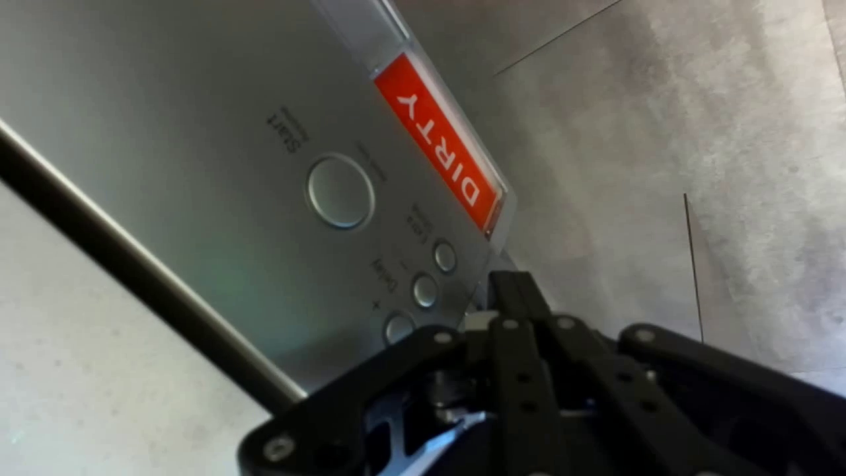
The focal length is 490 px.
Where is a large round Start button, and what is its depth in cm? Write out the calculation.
Location: (341, 192)
Endpoints: (326, 156), (354, 227)
Span in pixels = √((354 - 326)² + (227 - 156)²) = 76 px
Real span ≈ 2.1 cm
Distance = focal length · real span / span in pixels = 490 · 2.1 / 76 = 13.5 cm
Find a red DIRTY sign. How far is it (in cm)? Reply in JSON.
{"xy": [440, 143], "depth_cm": 19.2}
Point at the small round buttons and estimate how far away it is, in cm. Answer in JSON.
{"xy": [425, 291], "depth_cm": 15.1}
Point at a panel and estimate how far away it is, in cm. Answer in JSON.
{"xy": [199, 100], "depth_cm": 11.4}
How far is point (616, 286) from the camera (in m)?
0.988
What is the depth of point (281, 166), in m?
0.125
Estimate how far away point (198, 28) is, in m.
0.117
